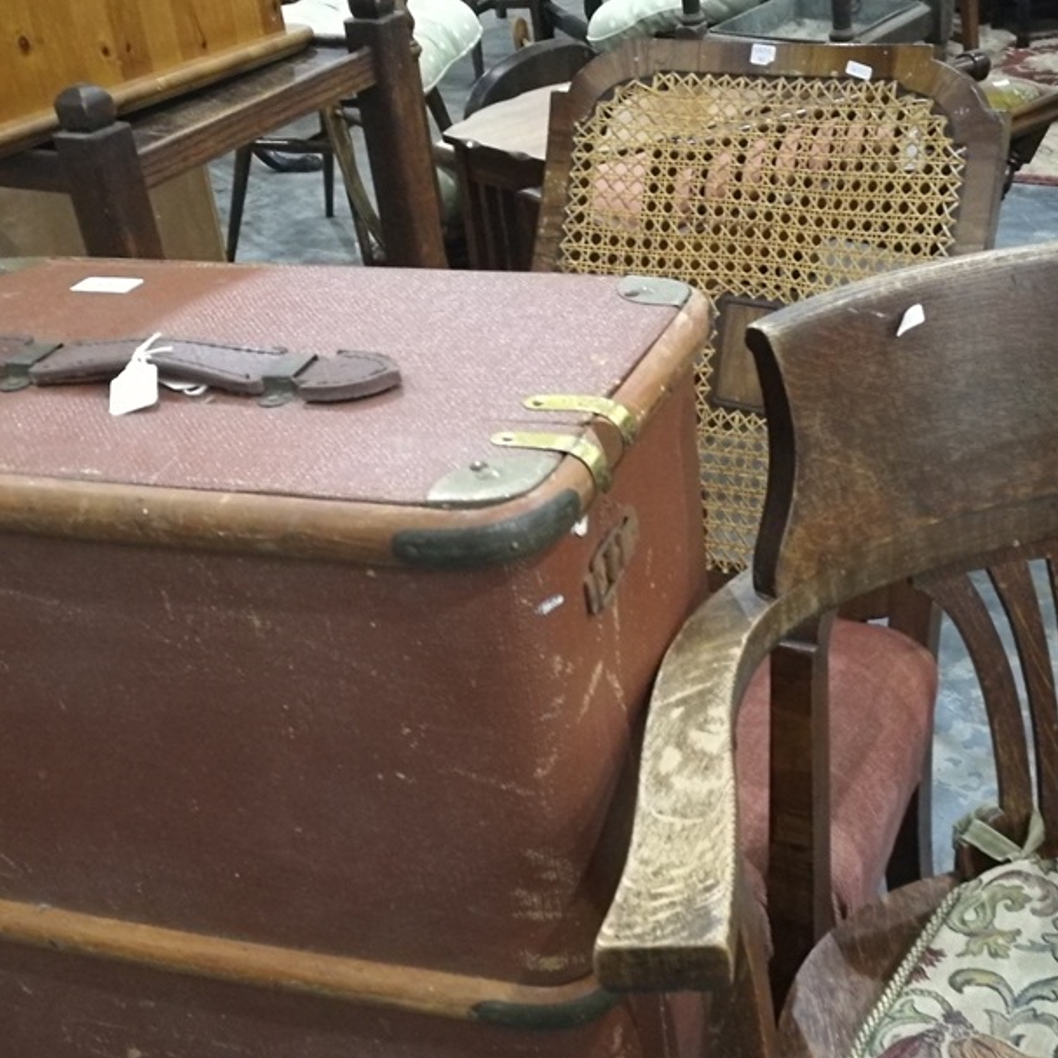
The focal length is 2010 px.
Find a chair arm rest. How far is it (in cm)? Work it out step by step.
Pixel: (685, 806)
Endpoints: (657, 987), (732, 581)
Apparent span = √((732 − 657)² + (987 − 581)²) = 413 px
Real span ≈ 19.2 cm
Depth = focal length × real span ÷ apparent span = 2010 × 19.2 ÷ 413 = 93.4 cm
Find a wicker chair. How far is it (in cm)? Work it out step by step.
Pixel: (755, 251)
Endpoints: (743, 46), (856, 898)
Apparent span = √((856 − 743)² + (898 − 46)²) = 859 px
Real span ≈ 68.1 cm
Depth = focal length × real span ÷ apparent span = 2010 × 68.1 ÷ 859 = 159.3 cm
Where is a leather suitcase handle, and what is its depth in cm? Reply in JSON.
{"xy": [173, 363], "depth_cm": 101.0}
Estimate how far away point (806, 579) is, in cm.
110.1
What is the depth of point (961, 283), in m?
1.114
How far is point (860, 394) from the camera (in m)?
1.098
